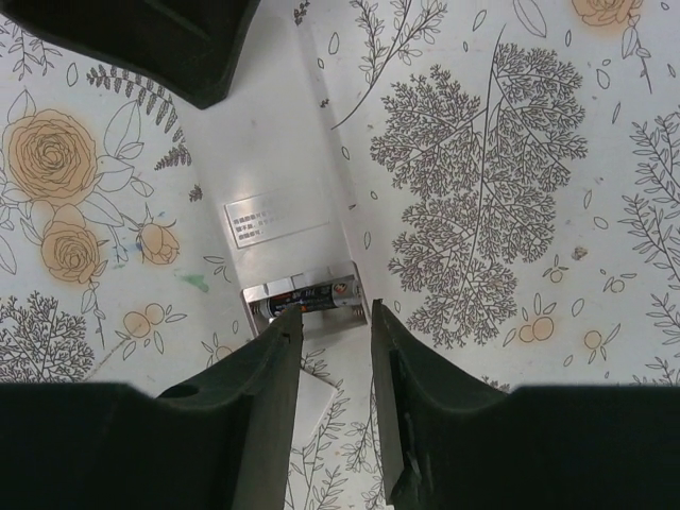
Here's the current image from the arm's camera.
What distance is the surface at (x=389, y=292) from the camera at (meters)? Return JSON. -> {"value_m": 0.186}
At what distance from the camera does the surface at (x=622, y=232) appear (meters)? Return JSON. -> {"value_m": 0.181}
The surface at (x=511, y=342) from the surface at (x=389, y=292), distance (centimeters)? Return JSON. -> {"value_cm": 6.1}
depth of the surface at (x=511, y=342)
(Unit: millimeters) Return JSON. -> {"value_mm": 190}
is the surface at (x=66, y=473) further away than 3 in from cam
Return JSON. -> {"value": false}
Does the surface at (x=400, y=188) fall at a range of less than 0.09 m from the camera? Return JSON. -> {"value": false}
